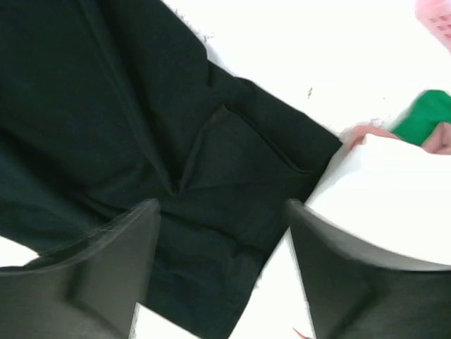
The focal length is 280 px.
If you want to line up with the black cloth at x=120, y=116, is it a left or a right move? left
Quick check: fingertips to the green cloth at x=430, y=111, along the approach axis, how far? approx. 0.125 metres
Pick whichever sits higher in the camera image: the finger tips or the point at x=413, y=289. the finger tips
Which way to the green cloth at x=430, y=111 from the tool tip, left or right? right
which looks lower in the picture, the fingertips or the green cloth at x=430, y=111 the fingertips
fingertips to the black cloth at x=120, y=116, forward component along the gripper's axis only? approx. 0.116 metres
